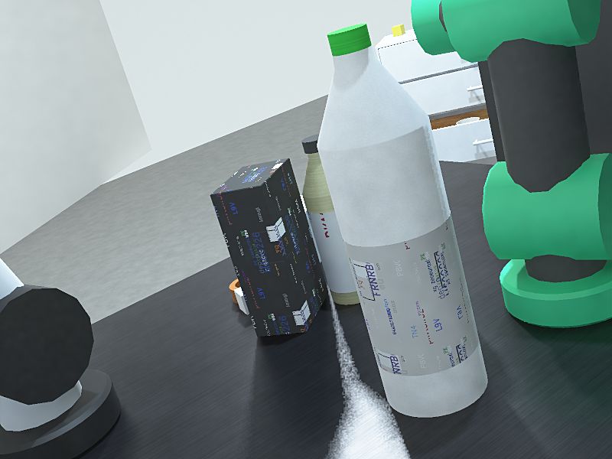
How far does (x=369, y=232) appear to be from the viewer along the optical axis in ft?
1.85

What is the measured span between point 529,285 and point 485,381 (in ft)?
0.39

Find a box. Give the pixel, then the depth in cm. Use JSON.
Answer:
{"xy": [271, 247], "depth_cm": 78.4}

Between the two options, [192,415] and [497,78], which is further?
[192,415]

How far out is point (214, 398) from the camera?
2.411 ft

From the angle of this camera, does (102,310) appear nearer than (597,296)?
No

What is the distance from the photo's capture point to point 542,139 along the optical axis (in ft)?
2.12

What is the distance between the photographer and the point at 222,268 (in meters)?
1.07

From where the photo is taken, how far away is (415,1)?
3.148 ft

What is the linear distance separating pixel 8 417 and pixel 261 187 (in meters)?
0.33

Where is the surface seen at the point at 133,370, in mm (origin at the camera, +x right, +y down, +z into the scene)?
(-194, 158, 843)

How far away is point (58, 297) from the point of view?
69.3 cm

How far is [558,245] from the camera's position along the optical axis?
0.67 meters

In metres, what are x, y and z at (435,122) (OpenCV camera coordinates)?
(0.459, -0.378, 2.660)

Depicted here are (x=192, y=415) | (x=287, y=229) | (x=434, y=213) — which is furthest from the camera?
(x=287, y=229)

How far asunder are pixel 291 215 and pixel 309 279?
0.08 metres

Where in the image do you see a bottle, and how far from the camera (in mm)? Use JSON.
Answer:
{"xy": [398, 234], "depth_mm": 558}

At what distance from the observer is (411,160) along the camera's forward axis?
21.43 inches

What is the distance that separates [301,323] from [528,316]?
0.789 feet
